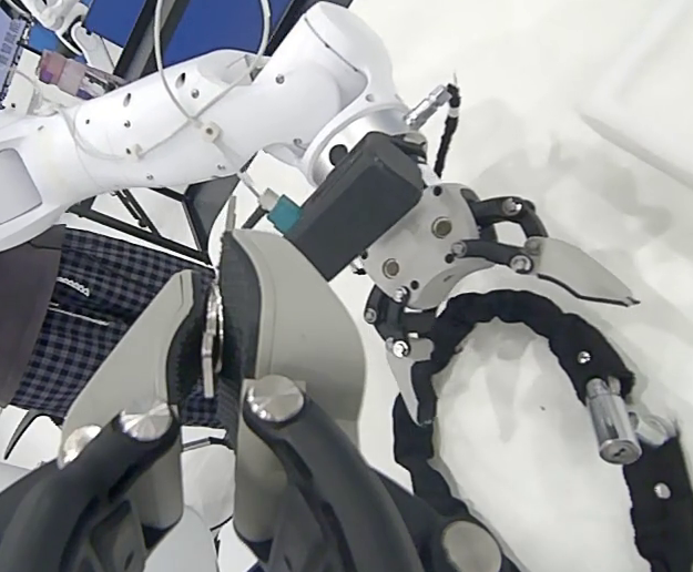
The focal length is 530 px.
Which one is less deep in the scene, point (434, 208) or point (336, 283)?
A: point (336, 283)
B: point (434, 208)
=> B
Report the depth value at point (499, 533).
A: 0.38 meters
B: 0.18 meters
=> A
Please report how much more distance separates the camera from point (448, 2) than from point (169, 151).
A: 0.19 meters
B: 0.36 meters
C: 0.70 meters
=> A
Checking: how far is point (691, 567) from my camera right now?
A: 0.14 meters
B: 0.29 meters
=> B
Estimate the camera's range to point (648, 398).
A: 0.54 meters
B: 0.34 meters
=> B
